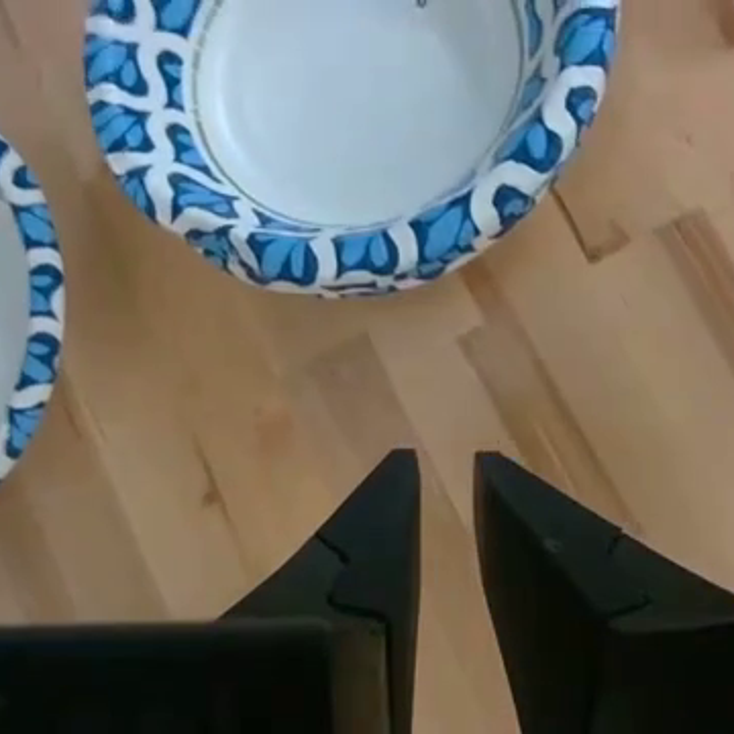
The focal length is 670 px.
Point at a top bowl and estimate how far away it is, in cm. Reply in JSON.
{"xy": [341, 133], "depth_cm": 25.7}
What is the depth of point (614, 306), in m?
0.245
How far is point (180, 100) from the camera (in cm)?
25.7
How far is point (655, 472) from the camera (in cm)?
23.9
